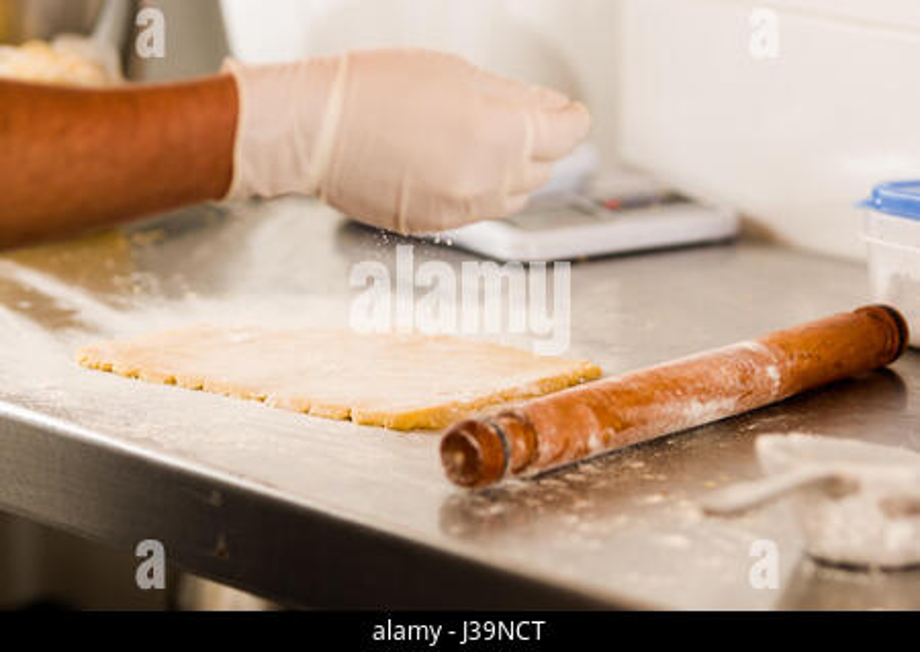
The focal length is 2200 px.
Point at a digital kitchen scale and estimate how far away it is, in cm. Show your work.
Location: (598, 219)
Edges: (436, 238), (732, 211)
Span in the image = sqrt((732 - 436)**2 + (238 - 211)**2) = 297 px
Actual span ~ 21.2 cm
Depth = focal length * actual span / span in the image = 2200 * 21.2 / 297 = 157.0 cm
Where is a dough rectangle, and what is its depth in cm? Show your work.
Location: (344, 373)
Edges: (78, 356), (598, 377)
Span in the image = sqrt((598 - 78)**2 + (377 - 356)**2) = 520 px
Actual span ~ 28.6 cm
Depth = focal length * actual span / span in the image = 2200 * 28.6 / 520 = 121.0 cm
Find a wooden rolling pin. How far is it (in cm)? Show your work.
Location: (671, 397)
Edges: (446, 462), (904, 328)
Span in the image = sqrt((904 - 446)**2 + (462 - 328)**2) = 477 px
Actual span ~ 23.8 cm
Depth = focal length * actual span / span in the image = 2200 * 23.8 / 477 = 109.8 cm
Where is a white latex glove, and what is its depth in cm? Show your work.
Location: (401, 135)
Edges: (238, 127), (577, 144)
Span in the image = sqrt((577 - 238)**2 + (144 - 127)**2) = 339 px
Actual span ~ 19.5 cm
Depth = focal length * actual span / span in the image = 2200 * 19.5 / 339 = 126.5 cm
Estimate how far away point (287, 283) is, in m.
1.444
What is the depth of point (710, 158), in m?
1.637
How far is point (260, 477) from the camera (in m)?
1.053
